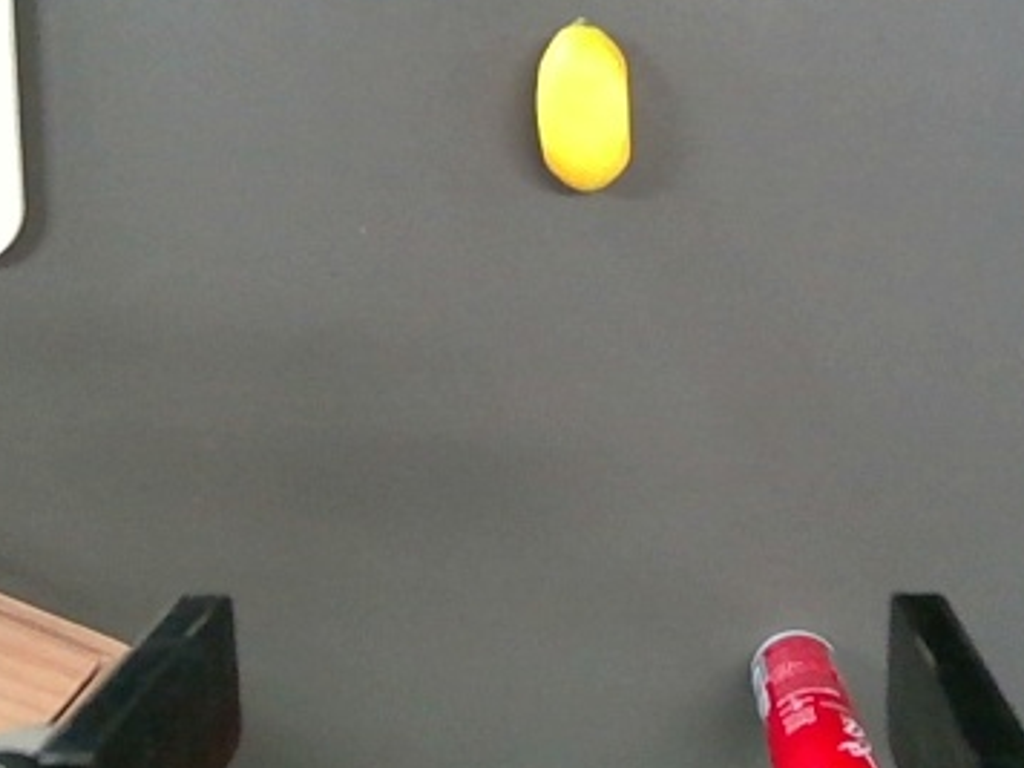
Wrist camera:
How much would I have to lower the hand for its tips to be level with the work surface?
45.7 centimeters.
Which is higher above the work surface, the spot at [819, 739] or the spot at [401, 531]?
The spot at [819, 739].
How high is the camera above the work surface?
60.2 centimeters.
